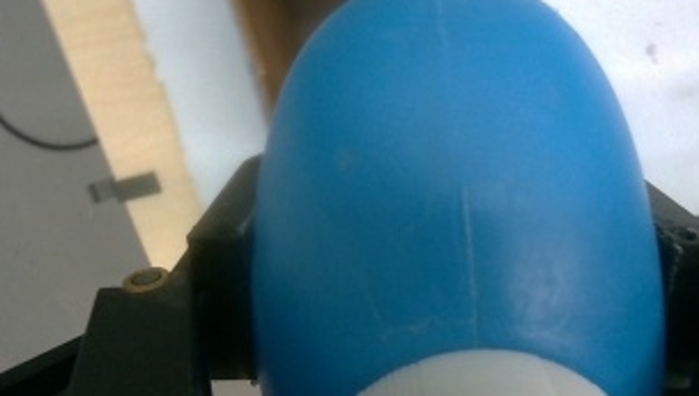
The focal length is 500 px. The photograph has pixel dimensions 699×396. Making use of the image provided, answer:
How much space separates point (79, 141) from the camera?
1.309 meters

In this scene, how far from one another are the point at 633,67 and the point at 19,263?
5.140ft

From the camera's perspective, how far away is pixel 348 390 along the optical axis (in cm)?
6.5

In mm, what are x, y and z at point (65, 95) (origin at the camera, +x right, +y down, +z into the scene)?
(-712, -259, 1273)

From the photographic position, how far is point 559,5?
1.272 ft

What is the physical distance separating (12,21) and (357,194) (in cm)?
147.5

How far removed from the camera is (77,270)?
1.428 meters

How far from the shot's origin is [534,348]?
0.061m

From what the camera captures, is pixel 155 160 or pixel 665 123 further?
pixel 155 160

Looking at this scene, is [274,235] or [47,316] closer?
[274,235]

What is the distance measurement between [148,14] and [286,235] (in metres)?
0.425

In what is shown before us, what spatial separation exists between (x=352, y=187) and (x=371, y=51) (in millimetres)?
23

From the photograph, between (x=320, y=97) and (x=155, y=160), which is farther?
(x=155, y=160)

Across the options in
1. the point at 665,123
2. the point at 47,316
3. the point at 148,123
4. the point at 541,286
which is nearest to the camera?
the point at 541,286

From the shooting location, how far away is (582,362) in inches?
2.45

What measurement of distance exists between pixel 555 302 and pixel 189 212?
479 mm

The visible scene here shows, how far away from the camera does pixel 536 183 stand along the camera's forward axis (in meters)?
0.066

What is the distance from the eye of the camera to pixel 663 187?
436 mm

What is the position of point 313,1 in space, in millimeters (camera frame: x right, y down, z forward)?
(-29, -164, 407)

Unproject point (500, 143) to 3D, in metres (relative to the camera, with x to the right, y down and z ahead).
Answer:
(0.021, -0.007, 0.067)

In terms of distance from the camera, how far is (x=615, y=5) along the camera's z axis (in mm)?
385

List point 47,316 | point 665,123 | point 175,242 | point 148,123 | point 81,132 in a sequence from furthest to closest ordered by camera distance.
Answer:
point 47,316 > point 81,132 > point 175,242 > point 148,123 > point 665,123

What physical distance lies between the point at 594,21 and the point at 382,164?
40.3 cm
